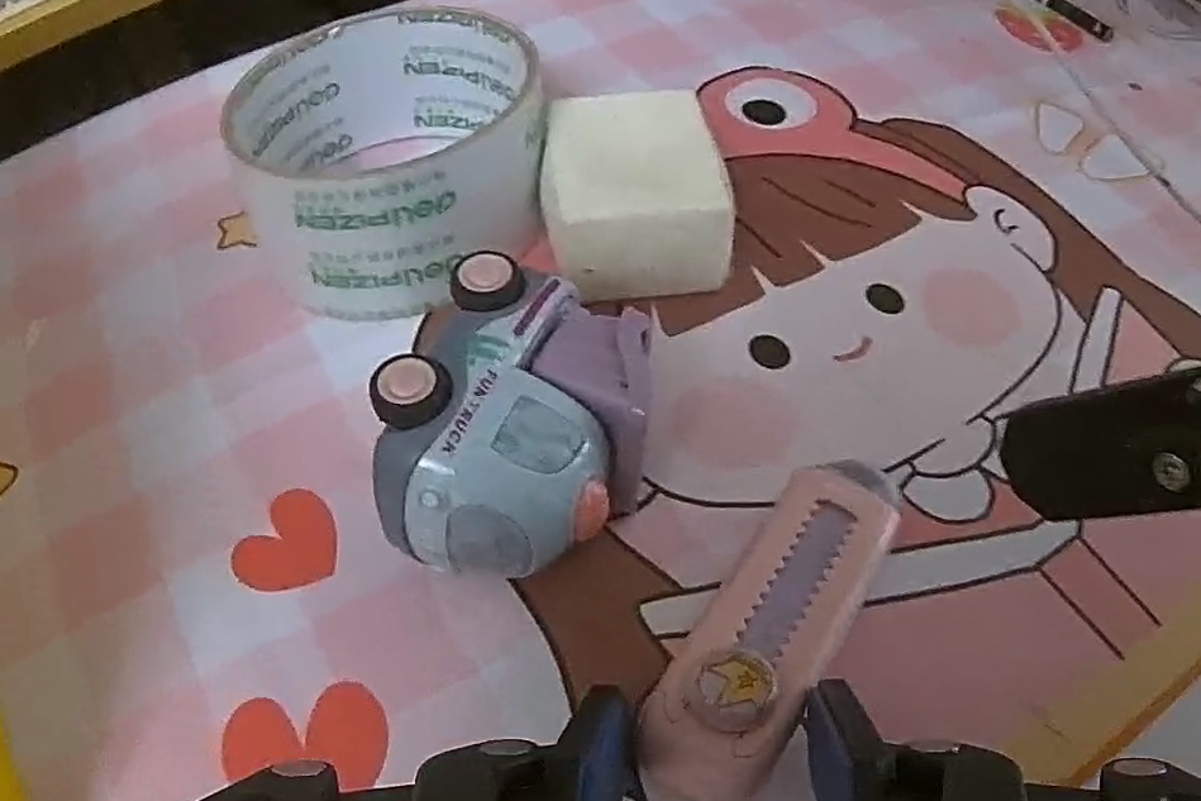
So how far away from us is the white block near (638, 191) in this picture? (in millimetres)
214 millimetres, roughly.
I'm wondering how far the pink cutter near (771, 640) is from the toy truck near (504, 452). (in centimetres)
That's roughly 5.5 centimetres.
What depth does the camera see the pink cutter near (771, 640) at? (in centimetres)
The camera is 15.1 centimetres from the pink cutter near (771, 640).
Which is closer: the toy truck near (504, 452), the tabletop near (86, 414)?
Pretty sure it's the toy truck.
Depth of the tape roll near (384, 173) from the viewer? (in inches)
7.5 inches from the camera.
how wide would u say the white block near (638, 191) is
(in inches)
It's about 1.8 inches across.
